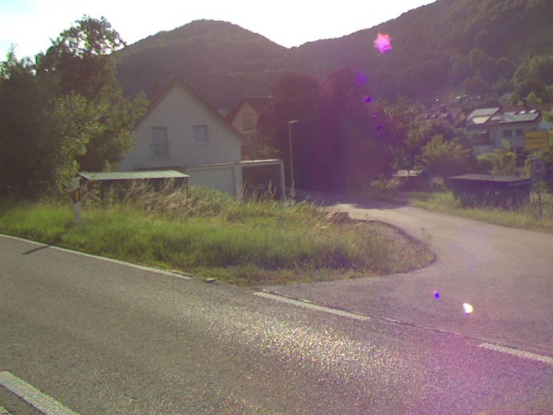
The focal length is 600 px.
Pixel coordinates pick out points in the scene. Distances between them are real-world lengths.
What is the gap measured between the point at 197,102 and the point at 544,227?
98.7 feet

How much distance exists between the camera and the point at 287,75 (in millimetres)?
50471

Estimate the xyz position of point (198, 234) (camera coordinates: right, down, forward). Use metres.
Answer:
(-1.25, 0.41, 10.52)

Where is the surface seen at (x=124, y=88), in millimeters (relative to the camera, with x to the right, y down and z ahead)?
(-7232, -5631, 30551)

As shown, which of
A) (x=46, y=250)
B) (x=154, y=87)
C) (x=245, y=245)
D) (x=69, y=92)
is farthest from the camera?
(x=154, y=87)

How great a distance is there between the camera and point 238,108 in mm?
81032

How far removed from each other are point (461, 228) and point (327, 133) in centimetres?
2834

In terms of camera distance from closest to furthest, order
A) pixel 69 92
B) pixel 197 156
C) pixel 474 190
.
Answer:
1. pixel 69 92
2. pixel 474 190
3. pixel 197 156

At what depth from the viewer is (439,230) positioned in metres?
18.3

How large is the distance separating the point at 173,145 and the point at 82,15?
16755 millimetres

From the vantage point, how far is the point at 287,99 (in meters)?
49.1

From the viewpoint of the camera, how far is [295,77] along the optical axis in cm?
5038

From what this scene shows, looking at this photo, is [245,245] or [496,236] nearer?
[245,245]

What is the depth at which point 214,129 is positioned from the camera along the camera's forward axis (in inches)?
1735

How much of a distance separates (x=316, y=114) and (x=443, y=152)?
1265 centimetres

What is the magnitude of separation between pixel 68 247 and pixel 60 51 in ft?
65.6

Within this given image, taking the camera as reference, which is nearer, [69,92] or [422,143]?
[69,92]

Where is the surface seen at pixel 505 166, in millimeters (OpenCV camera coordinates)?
(22880, -3896, 57676)

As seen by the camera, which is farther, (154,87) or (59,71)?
(154,87)

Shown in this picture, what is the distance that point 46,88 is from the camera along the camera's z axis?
22076 millimetres

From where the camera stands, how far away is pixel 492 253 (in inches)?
429

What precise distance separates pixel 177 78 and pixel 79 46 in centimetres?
1440

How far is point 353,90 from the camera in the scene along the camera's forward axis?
1853 inches
